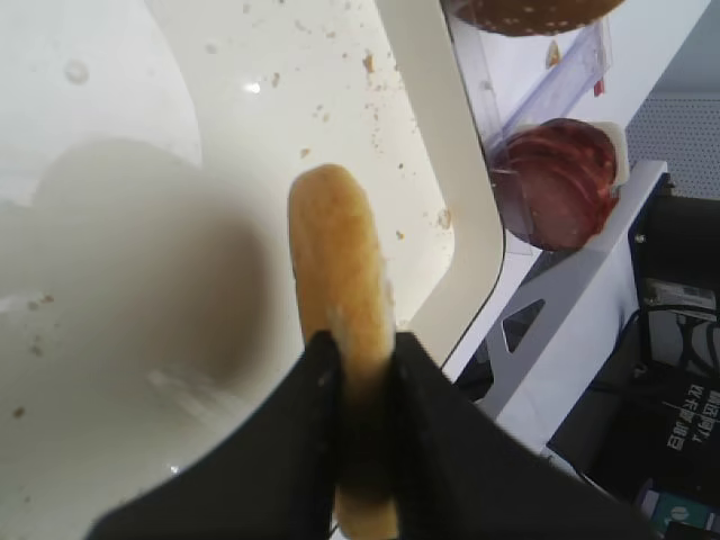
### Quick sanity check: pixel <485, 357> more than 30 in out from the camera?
no

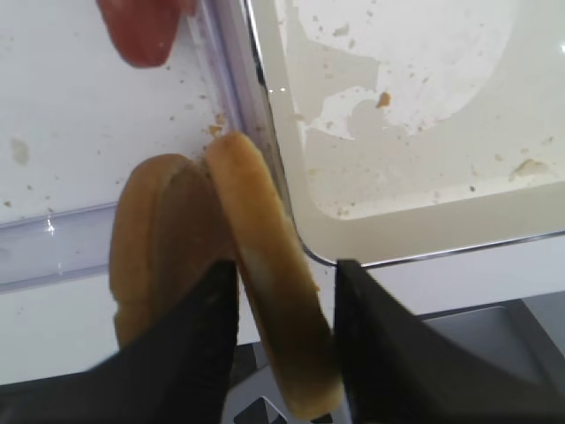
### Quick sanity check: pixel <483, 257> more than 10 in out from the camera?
no

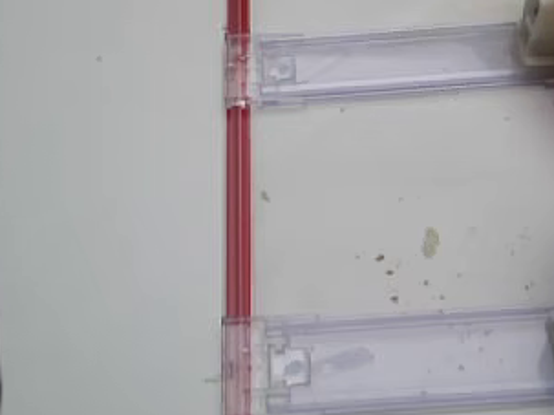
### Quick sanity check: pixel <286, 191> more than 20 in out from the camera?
no

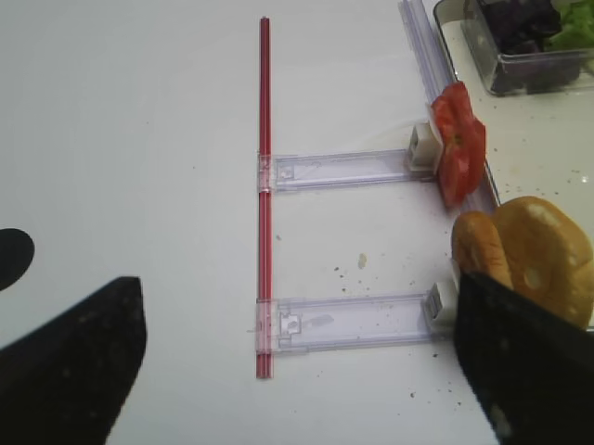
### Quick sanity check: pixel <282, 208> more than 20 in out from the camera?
no

